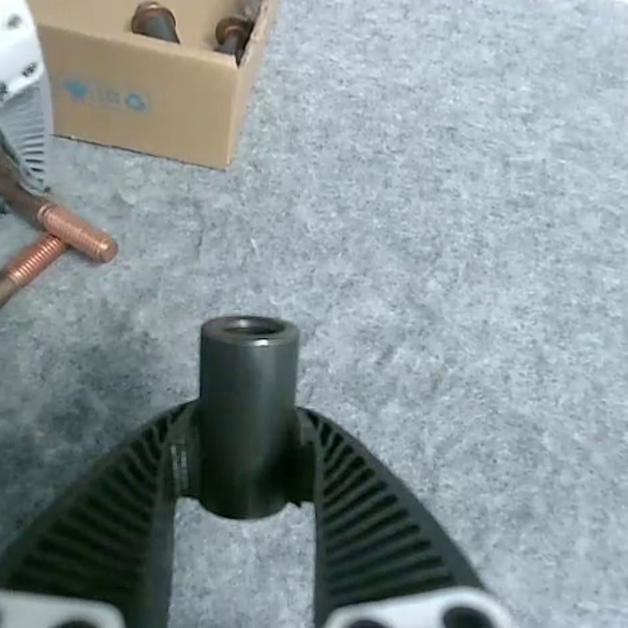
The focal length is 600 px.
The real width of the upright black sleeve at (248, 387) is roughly 18mm.
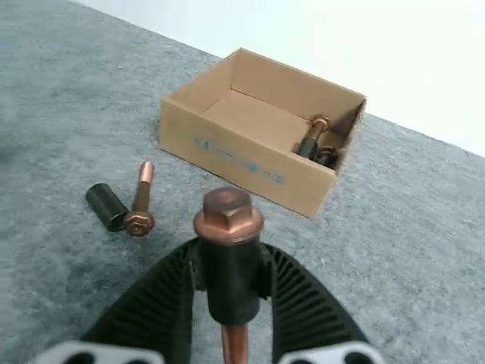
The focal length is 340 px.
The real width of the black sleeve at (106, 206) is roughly 18mm.
